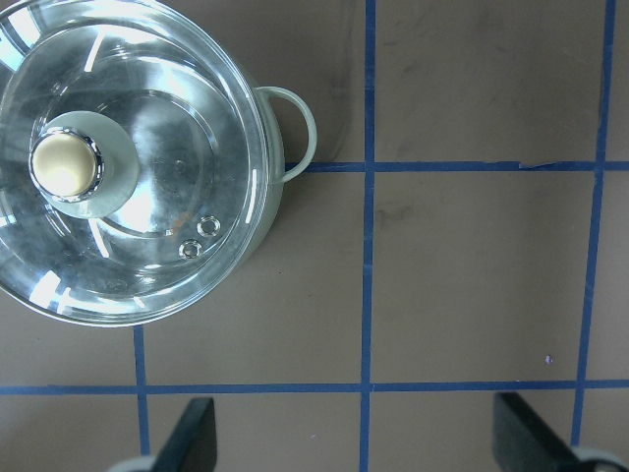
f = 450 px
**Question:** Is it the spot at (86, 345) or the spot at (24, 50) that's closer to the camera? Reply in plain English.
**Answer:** The spot at (24, 50) is nearer.

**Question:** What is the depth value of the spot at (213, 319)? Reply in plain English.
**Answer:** Looks like 0.482 metres.

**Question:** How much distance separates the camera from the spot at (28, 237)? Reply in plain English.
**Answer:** Somewhere near 0.353 metres.

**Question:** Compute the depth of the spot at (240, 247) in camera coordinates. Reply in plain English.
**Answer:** Estimated at 0.346 metres.

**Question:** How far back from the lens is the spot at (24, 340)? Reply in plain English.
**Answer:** About 0.484 metres from the camera.

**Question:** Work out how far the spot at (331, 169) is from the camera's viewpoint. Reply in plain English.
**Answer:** It's roughly 0.459 metres from the lens.

